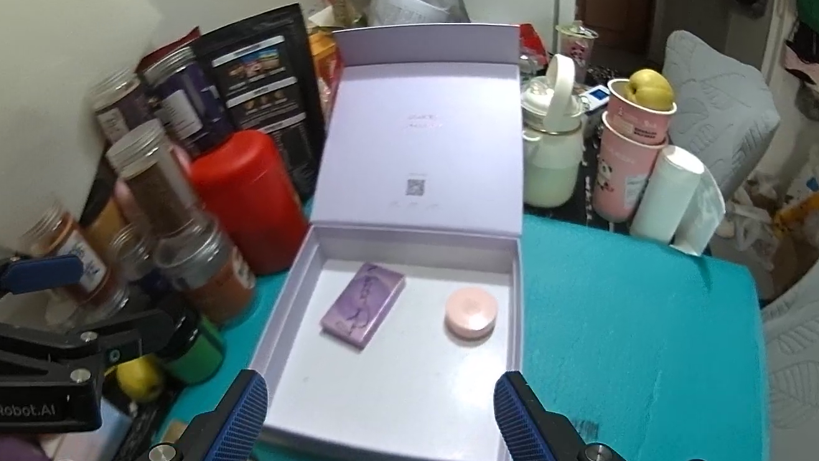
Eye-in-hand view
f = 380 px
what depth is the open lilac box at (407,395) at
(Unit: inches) Roughly 13.2 inches from the viewpoint.
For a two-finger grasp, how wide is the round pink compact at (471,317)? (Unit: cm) That'd be about 5.0 centimeters.
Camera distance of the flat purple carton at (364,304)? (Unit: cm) 38.6 centimeters or so.
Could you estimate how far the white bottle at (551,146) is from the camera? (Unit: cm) The white bottle at (551,146) sits about 39.1 centimeters away.
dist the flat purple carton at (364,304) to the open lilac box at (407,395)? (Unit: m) Around 0.102 meters, point to point.
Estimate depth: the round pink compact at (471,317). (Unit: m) Roughly 0.352 meters from the viewpoint.
